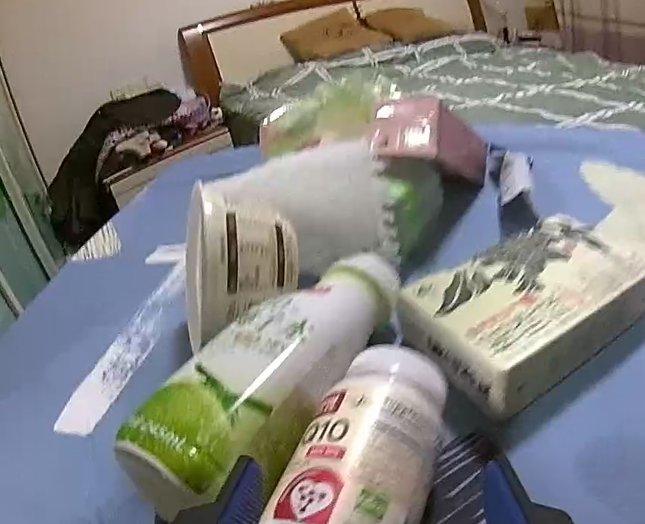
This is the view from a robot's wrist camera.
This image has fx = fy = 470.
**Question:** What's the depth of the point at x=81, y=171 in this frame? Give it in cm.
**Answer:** 189 cm.

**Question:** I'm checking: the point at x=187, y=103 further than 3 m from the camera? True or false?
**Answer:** False.

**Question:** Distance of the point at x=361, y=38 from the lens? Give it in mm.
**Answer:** 2242 mm.

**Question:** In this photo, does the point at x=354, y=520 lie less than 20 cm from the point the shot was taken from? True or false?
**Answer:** True.

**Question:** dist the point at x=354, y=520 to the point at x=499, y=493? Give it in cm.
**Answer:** 4 cm.

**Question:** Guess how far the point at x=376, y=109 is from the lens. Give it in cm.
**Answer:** 30 cm.

